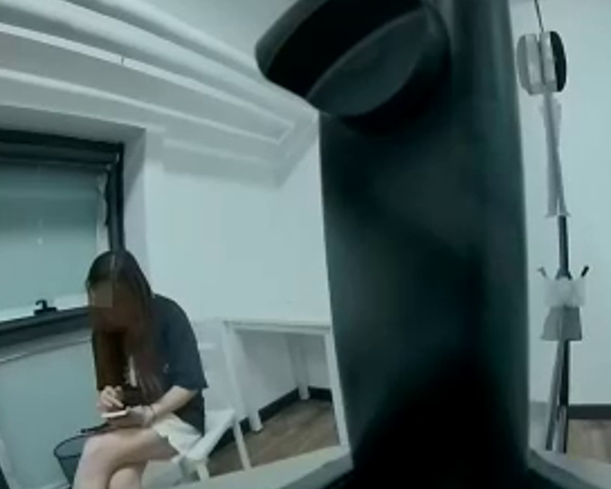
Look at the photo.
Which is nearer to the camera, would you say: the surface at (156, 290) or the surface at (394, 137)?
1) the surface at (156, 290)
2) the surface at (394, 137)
2

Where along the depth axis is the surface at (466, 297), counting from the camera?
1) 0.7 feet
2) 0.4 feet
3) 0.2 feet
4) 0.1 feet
3

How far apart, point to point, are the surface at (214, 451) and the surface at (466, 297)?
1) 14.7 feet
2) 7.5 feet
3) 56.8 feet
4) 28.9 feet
2

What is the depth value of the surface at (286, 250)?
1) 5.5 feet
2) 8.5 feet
2

